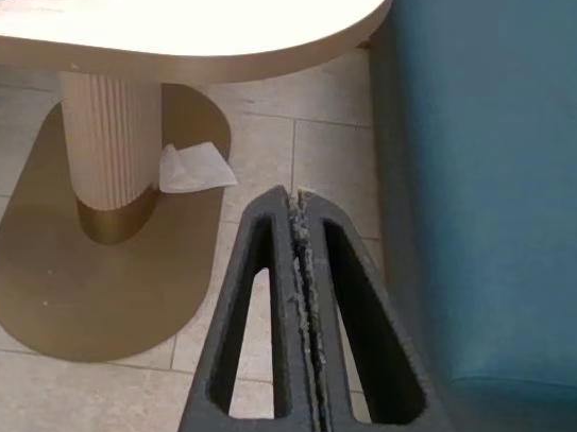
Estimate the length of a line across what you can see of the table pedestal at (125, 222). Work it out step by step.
True size ~ 38.2 cm
Edges: (8, 204), (216, 237)
Apparent size = sqrt((216 - 8)**2 + (237 - 204)**2) = 211 px
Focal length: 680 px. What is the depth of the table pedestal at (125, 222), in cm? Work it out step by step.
Distance from the camera = focal length * true size / apparent size = 680 * 38.2 / 211 = 123.1 cm
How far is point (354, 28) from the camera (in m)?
0.432
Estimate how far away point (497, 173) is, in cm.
76.2
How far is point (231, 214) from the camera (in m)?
1.254
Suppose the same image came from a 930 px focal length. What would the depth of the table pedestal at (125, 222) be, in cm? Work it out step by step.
Distance from the camera = focal length * true size / apparent size = 930 * 38.2 / 211 = 168.4 cm
